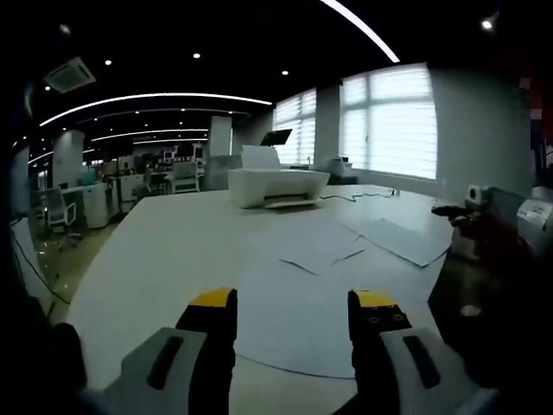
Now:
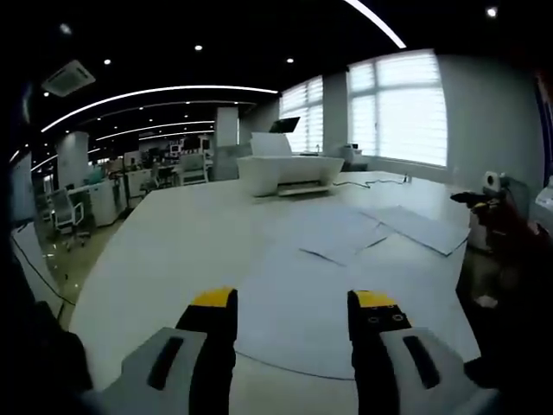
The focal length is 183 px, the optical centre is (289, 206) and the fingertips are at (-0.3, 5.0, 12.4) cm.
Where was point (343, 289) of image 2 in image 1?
[327, 296]
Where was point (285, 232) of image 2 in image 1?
[268, 243]
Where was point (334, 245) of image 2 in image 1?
[314, 256]
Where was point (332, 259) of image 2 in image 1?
[308, 269]
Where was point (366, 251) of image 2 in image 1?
[342, 262]
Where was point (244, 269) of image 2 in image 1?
[229, 275]
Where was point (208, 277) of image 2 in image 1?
[197, 282]
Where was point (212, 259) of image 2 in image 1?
[200, 266]
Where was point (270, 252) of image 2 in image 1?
[253, 261]
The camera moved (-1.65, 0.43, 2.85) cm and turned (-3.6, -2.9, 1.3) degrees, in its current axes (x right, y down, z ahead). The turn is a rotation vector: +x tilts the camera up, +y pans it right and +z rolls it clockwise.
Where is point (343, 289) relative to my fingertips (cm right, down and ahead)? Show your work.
Match in image 1: (327, 296)
Lens distortion: too large to triangulate
Estimated depth ≈ 21.0 cm
Right of the camera ≈ 6.9 cm
Down from the camera ≈ 10.6 cm
Offset = (right, down, depth) - fingertips = (6.9, 10.6, 21.0) - (-0.3, 5.0, 12.4) = (7.2, 5.6, 8.6) cm
Between the fingers? no
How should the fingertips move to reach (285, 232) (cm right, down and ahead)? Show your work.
Match in image 1: (268, 243)
Lens distortion: small
Corrected for the turn = (268, 243) rotated by (3.6, 2.9, -1.3) degrees = (278, 231)
Disparity in x = 278 - 285 = -7 px, too small to triangulate
Estimated depth ≈ 38.4 cm
Right of the camera ≈ -0.9 cm
Down from the camera ≈ 5.3 cm
Offset = (right, down, depth) - fingertips = (-0.9, 5.3, 38.4) - (-0.3, 5.0, 12.4) = (-0.6, 0.3, 26.0) cm
Between the fingers? no
